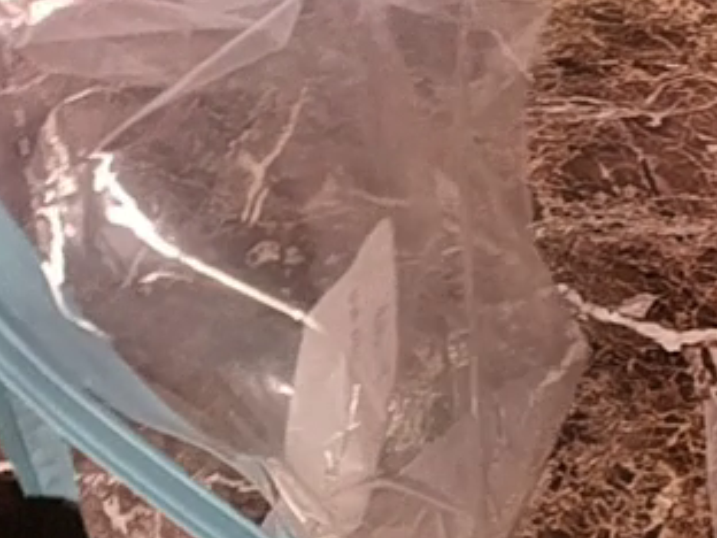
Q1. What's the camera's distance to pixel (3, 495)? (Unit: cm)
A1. 15.9 cm

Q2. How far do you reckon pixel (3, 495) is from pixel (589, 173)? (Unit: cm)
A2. 22.4 cm

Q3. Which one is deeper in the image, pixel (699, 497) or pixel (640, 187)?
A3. pixel (640, 187)

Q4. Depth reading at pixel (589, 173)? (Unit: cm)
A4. 28.3 cm

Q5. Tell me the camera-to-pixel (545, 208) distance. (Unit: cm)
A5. 28.5 cm

